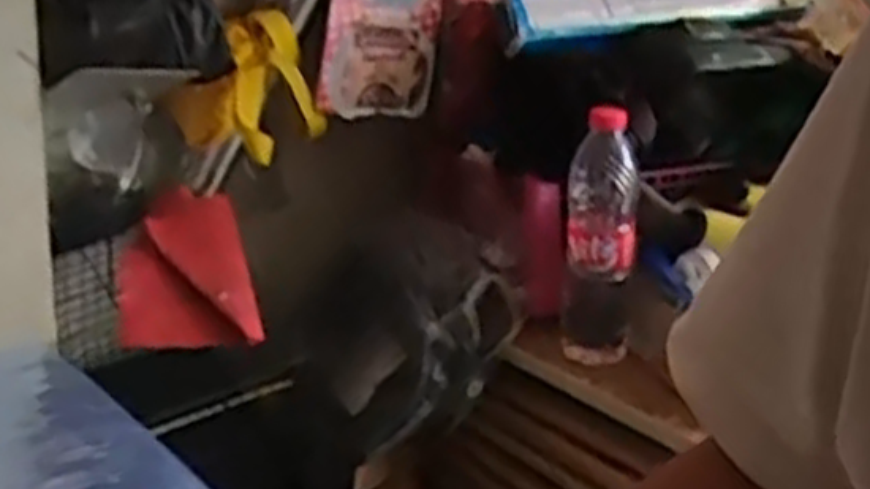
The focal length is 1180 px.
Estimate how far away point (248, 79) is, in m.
1.028
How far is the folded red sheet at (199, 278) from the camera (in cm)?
103.9
